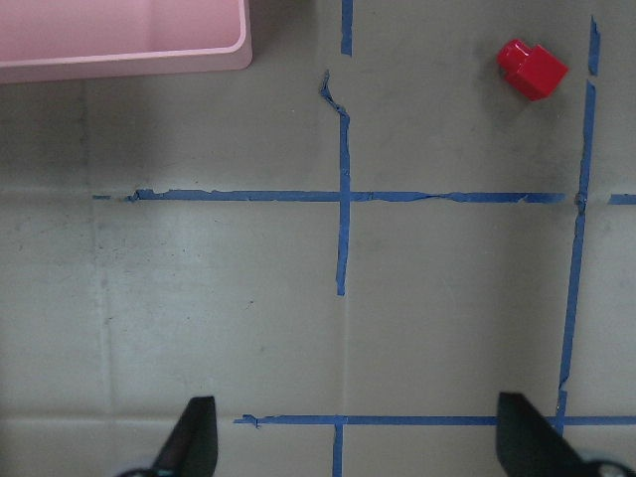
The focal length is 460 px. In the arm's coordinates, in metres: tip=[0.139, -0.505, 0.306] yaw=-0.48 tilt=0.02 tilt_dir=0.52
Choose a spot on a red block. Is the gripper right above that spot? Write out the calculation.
Red block: at (533, 70)
Spot straight below the gripper: (330, 271)
Error right in the image ≈ 0.184 m
Error up in the image ≈ 0.183 m
Image right, in the arm's axes = (cos(yaw), sin(yaw)) = (cos(-0.48), sin(-0.48)) = (0.887, -0.462)
Image up, in the arm's axes = (-sin(yaw), cos(yaw)) = (0.462, 0.887)
Move = error right × image right + error up × image up = 0.184 × (0.887, -0.462) + 0.183 × (0.462, 0.887) = (0.248, 0.077) m
New position = tip + move = (0.139, -0.505) + (0.248, 0.077) = (0.387, -0.428) m
Length of the move = √(0.248² + 0.077²) = 0.260 m
Lined up (within 0.02 m)? 0.260 ≥ 0.02, so no
